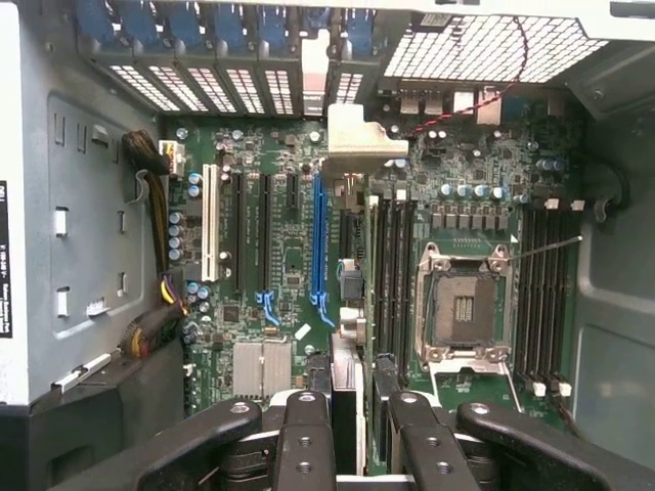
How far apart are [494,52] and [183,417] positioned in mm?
315

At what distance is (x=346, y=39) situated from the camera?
0.196 m

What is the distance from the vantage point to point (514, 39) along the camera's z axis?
0.212m

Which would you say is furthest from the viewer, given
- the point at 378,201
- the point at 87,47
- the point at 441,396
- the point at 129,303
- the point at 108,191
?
the point at 441,396

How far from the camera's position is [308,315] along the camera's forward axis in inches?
12.37

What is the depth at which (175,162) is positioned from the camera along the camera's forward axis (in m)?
0.283

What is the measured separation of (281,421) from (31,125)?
0.161 meters

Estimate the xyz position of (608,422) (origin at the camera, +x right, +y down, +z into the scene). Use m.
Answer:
(0.202, 0.124, 0.285)

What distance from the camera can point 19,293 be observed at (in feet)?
0.539

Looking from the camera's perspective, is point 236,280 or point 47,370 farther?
point 236,280

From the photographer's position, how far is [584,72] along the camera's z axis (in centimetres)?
24.6

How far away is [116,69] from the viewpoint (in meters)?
0.210

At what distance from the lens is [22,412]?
165 mm

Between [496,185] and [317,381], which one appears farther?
[496,185]

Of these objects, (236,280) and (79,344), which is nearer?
(79,344)

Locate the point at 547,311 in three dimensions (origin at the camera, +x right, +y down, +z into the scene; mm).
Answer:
(174, 48, 316)

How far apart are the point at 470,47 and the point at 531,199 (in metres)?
0.142

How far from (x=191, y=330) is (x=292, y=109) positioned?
18.0 cm

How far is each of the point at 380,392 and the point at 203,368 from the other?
23.1cm

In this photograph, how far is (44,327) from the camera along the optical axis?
6.97 inches

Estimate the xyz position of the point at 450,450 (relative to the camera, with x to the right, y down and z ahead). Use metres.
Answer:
(0.025, 0.040, 0.080)

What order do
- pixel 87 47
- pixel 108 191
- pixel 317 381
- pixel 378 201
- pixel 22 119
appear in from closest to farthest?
1. pixel 317 381
2. pixel 22 119
3. pixel 87 47
4. pixel 108 191
5. pixel 378 201

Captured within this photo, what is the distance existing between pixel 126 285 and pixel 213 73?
14.2 centimetres
